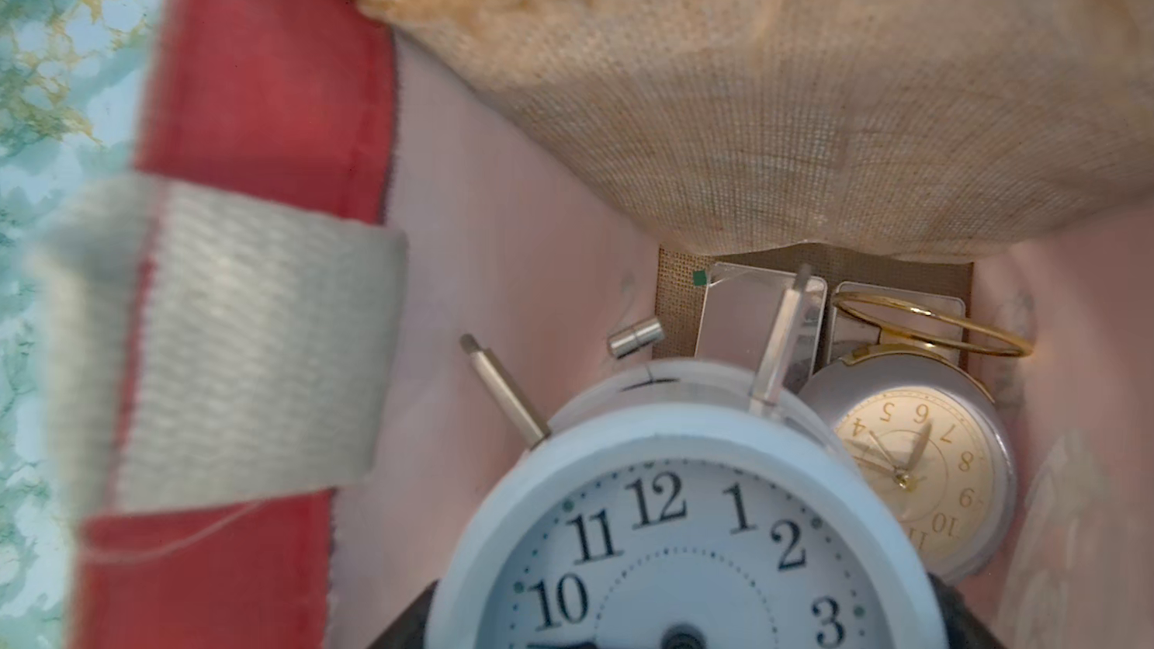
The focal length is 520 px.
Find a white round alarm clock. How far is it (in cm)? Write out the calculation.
Position in the image: (685, 618)
Edges: (446, 573), (925, 573)
Size in pixels = 925 − 446 = 479 px
True size ≈ 7.3 cm
Depth = focal length × true size / size in pixels = 520 × 7.3 / 479 = 7.9 cm
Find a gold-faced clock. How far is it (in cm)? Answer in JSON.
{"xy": [913, 417], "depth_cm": 20.3}
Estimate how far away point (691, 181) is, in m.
0.16
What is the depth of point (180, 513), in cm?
6.9
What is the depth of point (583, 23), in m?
0.08
